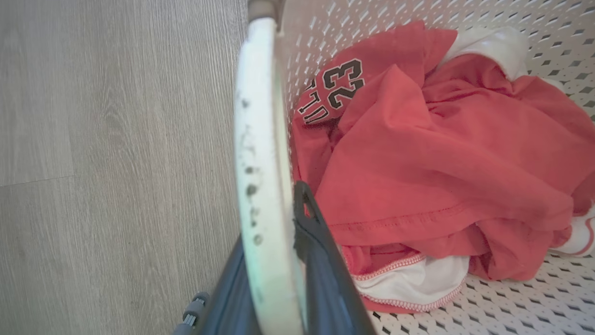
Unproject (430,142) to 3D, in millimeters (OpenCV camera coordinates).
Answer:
(72, -14, 128)

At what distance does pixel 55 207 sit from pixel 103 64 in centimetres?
23.5

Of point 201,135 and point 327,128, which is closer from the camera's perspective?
point 327,128

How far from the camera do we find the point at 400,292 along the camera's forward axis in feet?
0.551

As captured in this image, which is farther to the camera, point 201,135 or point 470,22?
point 201,135

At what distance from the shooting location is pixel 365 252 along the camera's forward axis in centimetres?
16.6

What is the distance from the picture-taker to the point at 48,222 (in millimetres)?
344

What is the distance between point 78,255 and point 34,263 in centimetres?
7.4

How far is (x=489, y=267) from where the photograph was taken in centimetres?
18.0

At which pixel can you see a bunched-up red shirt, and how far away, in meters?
(419,161), 0.136 meters

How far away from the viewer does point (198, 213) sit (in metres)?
0.362

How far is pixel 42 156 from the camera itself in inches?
13.46

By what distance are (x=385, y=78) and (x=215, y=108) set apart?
0.966ft

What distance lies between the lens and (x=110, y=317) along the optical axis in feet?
1.160

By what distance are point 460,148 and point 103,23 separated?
0.509m

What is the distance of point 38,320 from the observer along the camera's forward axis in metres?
0.344

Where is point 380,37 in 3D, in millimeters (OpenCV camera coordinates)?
(59, -93, 163)

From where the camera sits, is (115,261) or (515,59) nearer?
(515,59)
